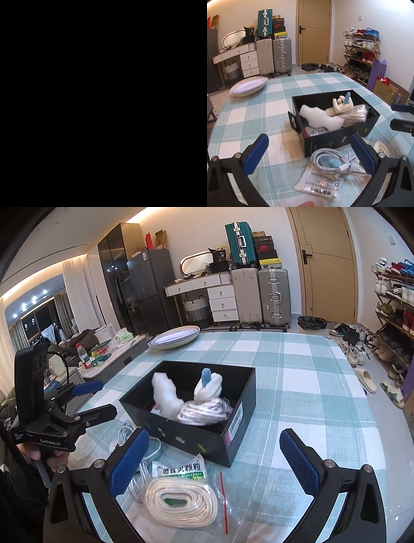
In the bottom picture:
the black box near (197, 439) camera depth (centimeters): 16.6
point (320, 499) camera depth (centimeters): 4.0
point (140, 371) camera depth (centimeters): 45.1
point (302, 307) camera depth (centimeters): 184.6
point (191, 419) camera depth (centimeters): 17.0
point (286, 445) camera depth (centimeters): 9.5
